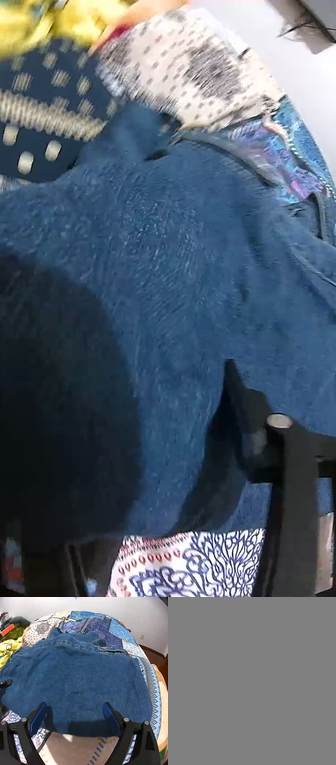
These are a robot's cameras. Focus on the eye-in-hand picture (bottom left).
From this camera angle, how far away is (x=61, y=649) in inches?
6.61

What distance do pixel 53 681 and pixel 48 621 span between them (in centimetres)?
47.3

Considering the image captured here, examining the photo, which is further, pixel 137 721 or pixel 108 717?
pixel 137 721

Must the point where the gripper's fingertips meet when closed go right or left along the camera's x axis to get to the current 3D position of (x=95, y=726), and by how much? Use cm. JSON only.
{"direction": "right", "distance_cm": 3.6}

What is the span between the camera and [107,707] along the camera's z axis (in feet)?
0.320

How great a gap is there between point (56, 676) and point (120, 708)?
0.138m

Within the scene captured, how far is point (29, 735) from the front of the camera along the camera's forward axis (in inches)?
1.70

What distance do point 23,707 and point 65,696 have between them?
9.7 cm

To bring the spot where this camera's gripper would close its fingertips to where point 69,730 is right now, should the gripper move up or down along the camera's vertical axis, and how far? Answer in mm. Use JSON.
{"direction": "down", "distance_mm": 44}

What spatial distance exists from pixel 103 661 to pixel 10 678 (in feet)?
0.822

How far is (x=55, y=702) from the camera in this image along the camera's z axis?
133mm

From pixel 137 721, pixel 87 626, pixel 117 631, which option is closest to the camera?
pixel 137 721

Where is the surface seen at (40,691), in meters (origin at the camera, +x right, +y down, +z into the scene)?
(-0.084, 0.021, 0.139)

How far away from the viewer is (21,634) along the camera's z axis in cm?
94.0

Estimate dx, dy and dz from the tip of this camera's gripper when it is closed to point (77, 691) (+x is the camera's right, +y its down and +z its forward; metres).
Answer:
(0.003, -0.020, 0.015)

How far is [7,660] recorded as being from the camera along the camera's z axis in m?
0.266

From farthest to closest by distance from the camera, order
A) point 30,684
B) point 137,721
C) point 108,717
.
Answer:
point 30,684, point 137,721, point 108,717

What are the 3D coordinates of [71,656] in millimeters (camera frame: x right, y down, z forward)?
(-26, -54, 170)

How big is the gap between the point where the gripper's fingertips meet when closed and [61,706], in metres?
0.026

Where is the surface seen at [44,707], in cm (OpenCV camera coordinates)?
(-5.3, 3.6, 9.5)

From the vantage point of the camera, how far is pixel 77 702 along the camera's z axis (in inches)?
5.28

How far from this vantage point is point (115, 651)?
0.624 ft

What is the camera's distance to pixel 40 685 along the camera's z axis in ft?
0.471

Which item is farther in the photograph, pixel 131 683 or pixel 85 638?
pixel 85 638

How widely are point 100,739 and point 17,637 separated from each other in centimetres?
167.3

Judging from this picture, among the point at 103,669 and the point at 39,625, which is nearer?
the point at 103,669

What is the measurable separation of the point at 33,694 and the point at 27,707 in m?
0.030
